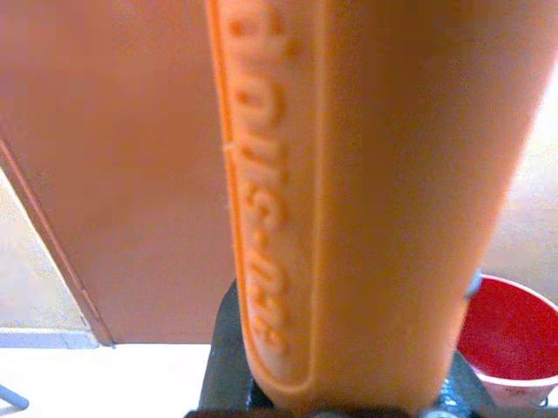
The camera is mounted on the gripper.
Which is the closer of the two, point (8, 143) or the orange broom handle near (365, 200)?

the orange broom handle near (365, 200)

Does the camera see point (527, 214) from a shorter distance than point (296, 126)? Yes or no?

no

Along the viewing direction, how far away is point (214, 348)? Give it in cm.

7.5 cm

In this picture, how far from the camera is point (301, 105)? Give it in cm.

4.5 cm

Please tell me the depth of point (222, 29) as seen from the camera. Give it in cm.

4.7 cm

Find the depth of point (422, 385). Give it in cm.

6.4 cm

